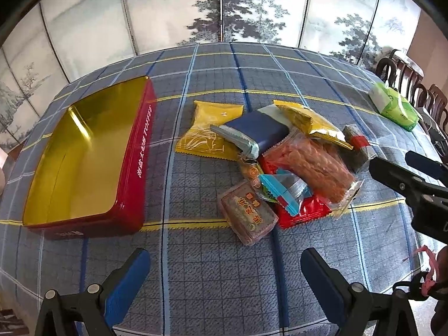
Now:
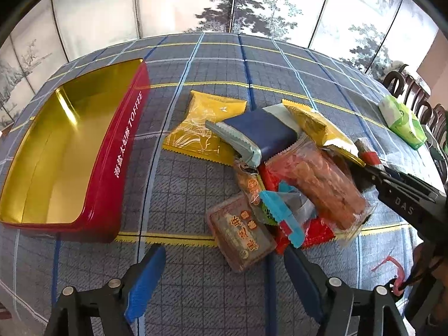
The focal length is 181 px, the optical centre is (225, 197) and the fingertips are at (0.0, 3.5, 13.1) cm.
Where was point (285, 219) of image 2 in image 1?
[281, 194]
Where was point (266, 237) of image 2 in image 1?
[268, 212]
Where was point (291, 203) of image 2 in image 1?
[286, 182]
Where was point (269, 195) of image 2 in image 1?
[266, 177]
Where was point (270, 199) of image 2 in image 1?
[268, 181]
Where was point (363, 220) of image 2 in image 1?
[353, 194]
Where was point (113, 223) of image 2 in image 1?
[139, 215]
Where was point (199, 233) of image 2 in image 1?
[213, 217]
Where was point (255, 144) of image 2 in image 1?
[253, 140]
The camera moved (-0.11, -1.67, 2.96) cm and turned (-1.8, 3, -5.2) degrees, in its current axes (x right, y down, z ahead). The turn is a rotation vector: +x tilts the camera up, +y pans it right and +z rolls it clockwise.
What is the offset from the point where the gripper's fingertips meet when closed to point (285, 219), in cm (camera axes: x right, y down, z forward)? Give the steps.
Match in image 1: (281, 194)
Lens distortion: small
Corrected for the turn = (281, 194) rotated by (1.8, -3, 5.2) degrees = (271, 193)
Shift in y = 193 − 219 = -26 px
Pixels from centre = 193 − 197 = -4 px
Depth = (focal length × move down − pixels from centre × move ahead) ÷ shift = (181 × (-1.67) − (-4) × 2.96) ÷ (-26) = (-302.27 − (-11.84)) ÷ (-26) = -290.43 ÷ (-26) = 11.2 cm
Right of the camera = (x − centre x) × depth ÷ focal length = (285 − 225) × 11.2 ÷ 181 = 3.7 cm
Down from the camera = (y − centre y) × depth ÷ focal length = (219 − 197) × 11.2 ÷ 181 = 1.4 cm
Offset = (right, down, depth) − fingertips = (3.7, 1.4, 11.2) − (0.0, 3.5, 13.1) = (3.7, -2.1, -1.9) cm
Between the fingers? no
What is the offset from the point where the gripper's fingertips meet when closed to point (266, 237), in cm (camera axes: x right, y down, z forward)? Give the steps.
Match in image 1: (268, 212)
Lens distortion: small
Corrected for the turn = (268, 212) rotated by (1.8, -3, 5.2) degrees = (257, 210)
Shift in y = 210 − 237 = -27 px
Pixels from centre = 210 − 197 = 13 px
Depth = (focal length × move down − pixels from centre × move ahead) ÷ shift = (181 × (-1.67) − 13 × 2.96) ÷ (-27) = (-302.27 − 38.48) ÷ (-27) = -340.75 ÷ (-27) = 12.6 cm
Right of the camera = (x − centre x) × depth ÷ focal length = (266 − 225) × 12.6 ÷ 181 = 2.9 cm
Down from the camera = (y − centre y) × depth ÷ focal length = (237 − 197) × 12.6 ÷ 181 = 2.8 cm
Offset = (right, down, depth) − fingertips = (2.9, 2.8, 12.6) − (0.0, 3.5, 13.1) = (2.9, -0.7, -0.5) cm
Between the fingers? maybe
